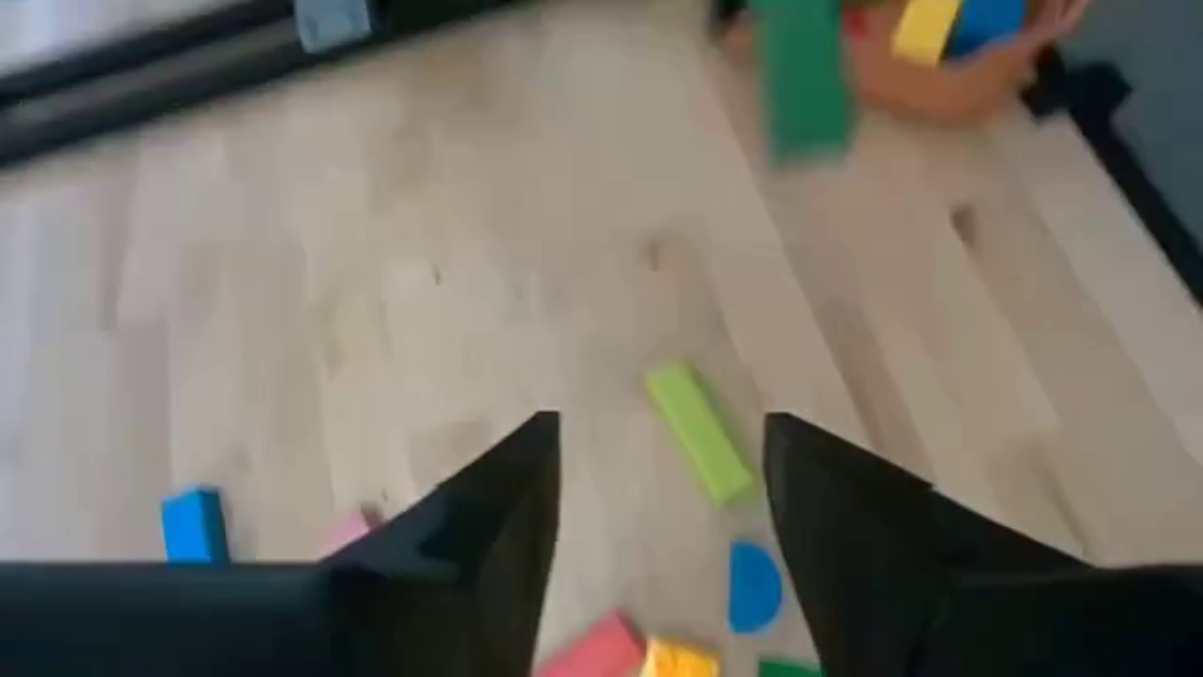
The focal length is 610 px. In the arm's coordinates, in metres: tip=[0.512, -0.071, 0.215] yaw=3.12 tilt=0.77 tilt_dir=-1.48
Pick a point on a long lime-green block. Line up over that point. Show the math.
Long lime-green block: at (673, 388)
Where the gripper would land: (676, 553)
Gap right in the picture: about 0.003 m
Gap up in the picture: about 0.080 m
Picture right, in the arm's axes = (cos(yaw), sin(yaw)) = (cos(3.12), sin(3.12)) = (-1.000, 0.022)
Picture up, in the arm's axes = (-sin(yaw), cos(yaw)) = (-0.022, -1.000)
Move = gap right * picture right + gap up * picture up = 0.003 * (-1.000, 0.022) + 0.080 * (-0.022, -1.000) = (-0.005, -0.080) m
Goal = tip + move = (0.512, -0.071) + (-0.005, -0.080) = (0.507, -0.151) m
Distance to move = sqrt((-0.005)^2 + (-0.080)^2) = 0.080 m
Already lined up (within 0.02 m)? 0.080 >= 0.02, so no
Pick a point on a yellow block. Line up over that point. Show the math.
Yellow block: at (933, 27)
Where the gripper would land: (676, 553)
Gap right in the picture: about 0.170 m
Gap up in the picture: about 0.296 m
Picture right, in the arm's axes = (cos(yaw), sin(yaw)) = (cos(3.12), sin(3.12)) = (-1.000, 0.022)
Picture up, in the arm's axes = (-sin(yaw), cos(yaw)) = (-0.022, -1.000)
Move = gap right * picture right + gap up * picture up = 0.170 * (-1.000, 0.022) + 0.296 * (-0.022, -1.000) = (-0.177, -0.292) m
Goal = tip + move = (0.512, -0.071) + (-0.177, -0.292) = (0.335, -0.363) m
Distance to move = sqrt((-0.177)^2 + (-0.292)^2) = 0.341 m
Already lined up (within 0.02 m)? 0.341 >= 0.02, so no
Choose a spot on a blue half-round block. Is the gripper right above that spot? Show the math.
Blue half-round block: at (754, 604)
Where the gripper would land: (676, 553)
Gap right in the picture: about 0.037 m
Gap up in the picture: about -0.024 m
Picture right, in the arm's axes = (cos(yaw), sin(yaw)) = (cos(3.12), sin(3.12)) = (-1.000, 0.022)
Picture up, in the arm's axes = (-sin(yaw), cos(yaw)) = (-0.022, -1.000)
Move = gap right * picture right + gap up * picture up = 0.037 * (-1.000, 0.022) + (-0.024) * (-0.022, -1.000) = (-0.036, 0.025) m
Goal = tip + move = (0.512, -0.071) + (-0.036, 0.025) = (0.476, -0.046) m
Distance to move = sqrt((-0.036)^2 + 0.025^2) = 0.044 m
Lined up (within 0.02 m)? 0.044 >= 0.02, so no
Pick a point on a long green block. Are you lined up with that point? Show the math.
Long green block: at (809, 96)
Where the gripper would land: (676, 553)
Gap right in the picture: about 0.032 m
Gap up in the picture: about 0.063 m
Picture right, in the arm's axes = (cos(yaw), sin(yaw)) = (cos(3.12), sin(3.12)) = (-1.000, 0.022)
Picture up, in the arm's axes = (-sin(yaw), cos(yaw)) = (-0.022, -1.000)
Move = gap right * picture right + gap up * picture up = 0.032 * (-1.000, 0.022) + 0.063 * (-0.022, -1.000) = (-0.033, -0.062) m
Goal = tip + move = (0.512, -0.071) + (-0.033, -0.062) = (0.479, -0.133) m
Distance to move = sqrt((-0.033)^2 + (-0.062)^2) = 0.070 m
Lined up (within 0.02 m)? 0.070 >= 0.02, so no
